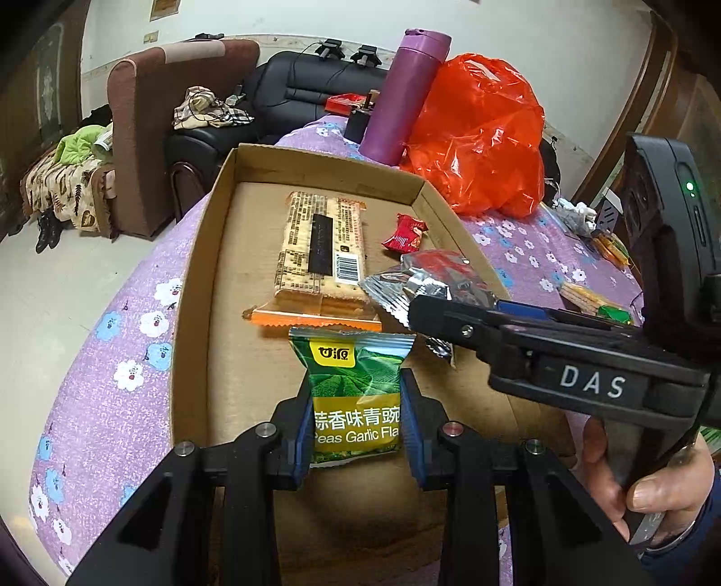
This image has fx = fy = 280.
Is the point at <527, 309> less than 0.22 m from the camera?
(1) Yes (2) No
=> (1) Yes
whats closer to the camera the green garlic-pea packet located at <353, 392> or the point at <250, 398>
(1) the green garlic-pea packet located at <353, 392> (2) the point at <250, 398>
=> (1) the green garlic-pea packet located at <353, 392>
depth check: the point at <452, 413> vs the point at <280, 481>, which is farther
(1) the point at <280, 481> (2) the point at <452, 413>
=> (2) the point at <452, 413>
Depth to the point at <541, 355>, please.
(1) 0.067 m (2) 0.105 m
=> (1) 0.067 m
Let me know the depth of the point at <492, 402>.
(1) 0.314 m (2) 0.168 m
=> (2) 0.168 m
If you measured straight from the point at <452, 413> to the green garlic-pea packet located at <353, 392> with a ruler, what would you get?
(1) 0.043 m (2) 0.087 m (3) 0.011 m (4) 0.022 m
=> (2) 0.087 m
